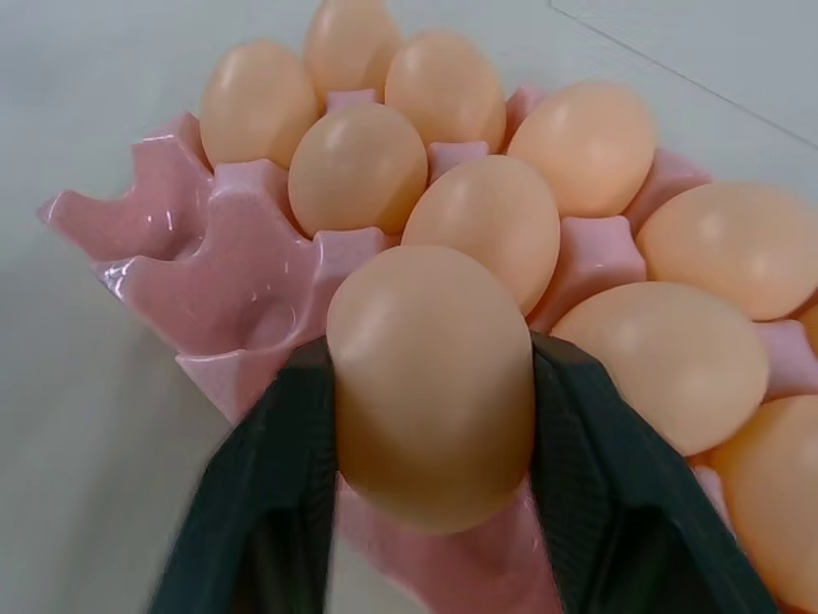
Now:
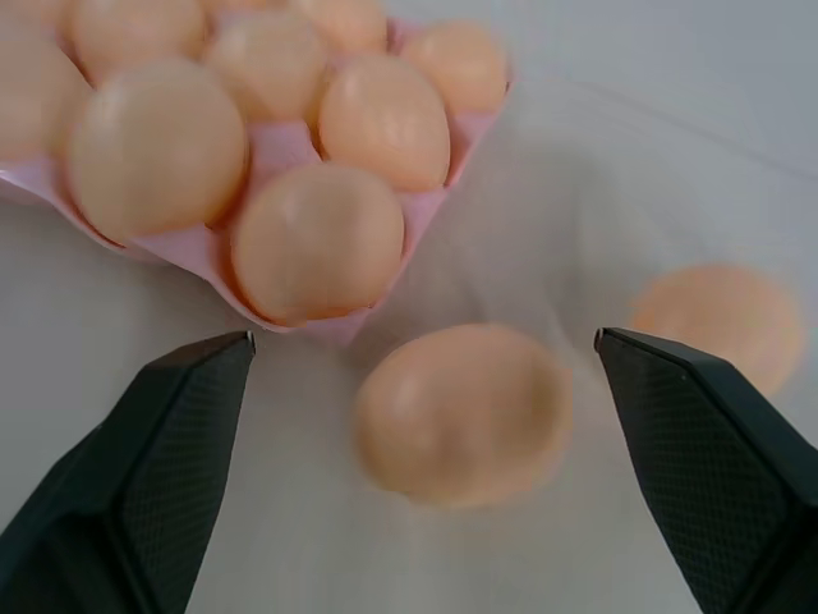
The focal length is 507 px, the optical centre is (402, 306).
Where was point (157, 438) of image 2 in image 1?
on the gripper
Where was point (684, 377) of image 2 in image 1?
on the gripper
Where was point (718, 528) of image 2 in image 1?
on the gripper
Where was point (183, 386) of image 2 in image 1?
on the gripper
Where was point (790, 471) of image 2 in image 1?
on the gripper
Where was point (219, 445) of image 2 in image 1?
on the gripper
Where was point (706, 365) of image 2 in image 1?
on the gripper
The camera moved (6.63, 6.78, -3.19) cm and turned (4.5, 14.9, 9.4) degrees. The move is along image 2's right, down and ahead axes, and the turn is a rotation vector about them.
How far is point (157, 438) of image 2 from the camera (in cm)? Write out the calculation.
Match in image 1: it moves with the camera, so can't triangulate
Estimated depth ≈ 6.2 cm
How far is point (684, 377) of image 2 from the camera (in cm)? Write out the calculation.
Match in image 1: it moves with the camera, so can't triangulate
Estimated depth ≈ 7.3 cm
